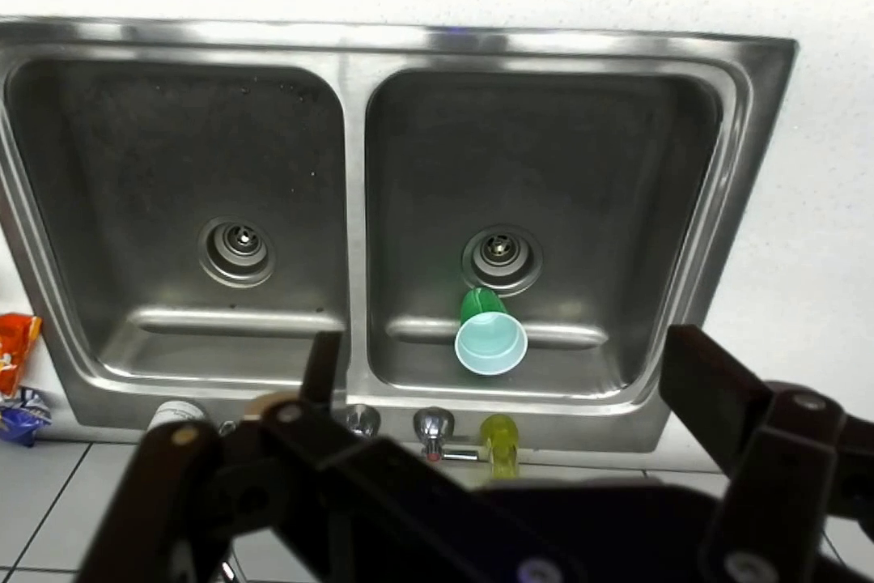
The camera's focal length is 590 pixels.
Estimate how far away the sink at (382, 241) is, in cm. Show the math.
Real span ≈ 83.3 cm
Opposite edges: (3, 230), (727, 252)
Span in pixels = √((727 − 3)² + (252 − 230)²) = 724 px
Depth = focal length × real span ÷ span in pixels = 590 × 83.3 ÷ 724 = 67.9 cm
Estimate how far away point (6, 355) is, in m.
0.746
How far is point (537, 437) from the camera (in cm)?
82.9
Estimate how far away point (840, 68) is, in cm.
55.6
